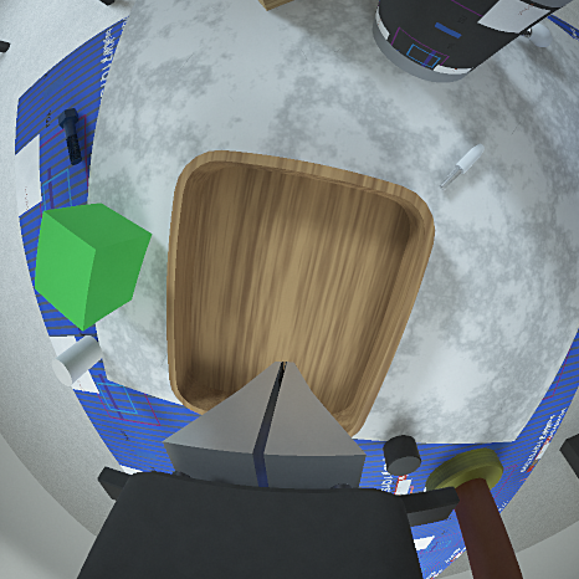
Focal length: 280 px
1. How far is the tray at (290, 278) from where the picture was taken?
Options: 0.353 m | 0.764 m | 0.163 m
0.163 m
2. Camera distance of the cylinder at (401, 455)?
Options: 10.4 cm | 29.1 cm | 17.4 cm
17.4 cm
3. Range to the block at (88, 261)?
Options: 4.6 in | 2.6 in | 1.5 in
4.6 in
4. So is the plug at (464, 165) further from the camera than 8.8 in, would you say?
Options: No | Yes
No
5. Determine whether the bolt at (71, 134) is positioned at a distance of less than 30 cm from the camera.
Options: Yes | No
Yes
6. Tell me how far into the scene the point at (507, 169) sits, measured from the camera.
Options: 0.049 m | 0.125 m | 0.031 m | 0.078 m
0.125 m
